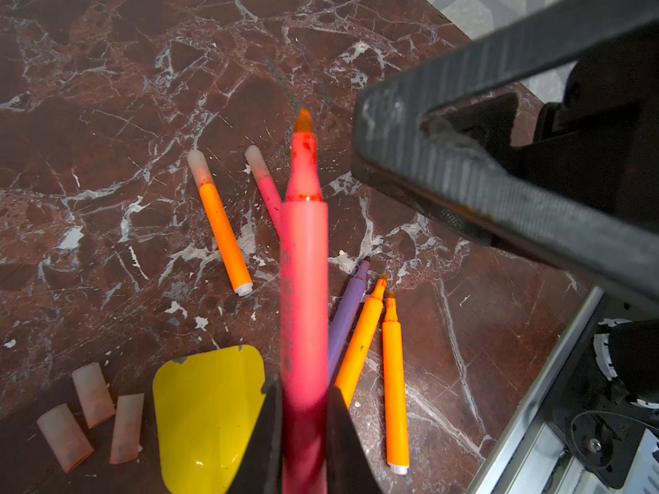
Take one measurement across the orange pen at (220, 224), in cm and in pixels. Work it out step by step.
Actual size ≈ 13.6 cm
Edge pixels: (193, 149), (246, 294)
Size in pixels = √((246 - 193)² + (294 - 149)²) = 154 px
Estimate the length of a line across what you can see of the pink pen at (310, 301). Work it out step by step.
Actual size ≈ 1.4 cm
Edge pixels: (281, 301), (327, 301)
Size in pixels = 327 - 281 = 46 px
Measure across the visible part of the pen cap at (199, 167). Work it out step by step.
Actual size ≈ 3.4 cm
Edge pixels: (192, 149), (205, 183)
Size in pixels = √((205 - 192)² + (183 - 149)²) = 36 px
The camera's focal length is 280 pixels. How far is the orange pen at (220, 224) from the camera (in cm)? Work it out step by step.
Depth = focal length · actual size / size in pixels = 280 · 13.6 / 154 = 24.7 cm
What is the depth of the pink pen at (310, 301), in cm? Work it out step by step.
Depth = focal length · actual size / size in pixels = 280 · 1.4 / 46 = 8.5 cm
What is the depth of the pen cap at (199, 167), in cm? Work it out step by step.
Depth = focal length · actual size / size in pixels = 280 · 3.4 / 36 = 26.4 cm
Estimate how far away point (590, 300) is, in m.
0.287
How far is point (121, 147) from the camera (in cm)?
26.2
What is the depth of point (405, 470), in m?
0.199
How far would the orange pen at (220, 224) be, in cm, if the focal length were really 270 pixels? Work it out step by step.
Depth = focal length · actual size / size in pixels = 270 · 13.6 / 154 = 23.8 cm
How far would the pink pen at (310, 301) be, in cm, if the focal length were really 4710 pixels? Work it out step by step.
Depth = focal length · actual size / size in pixels = 4710 · 1.4 / 46 = 143.3 cm
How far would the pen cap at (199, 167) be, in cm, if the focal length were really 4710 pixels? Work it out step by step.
Depth = focal length · actual size / size in pixels = 4710 · 3.4 / 36 = 444.8 cm
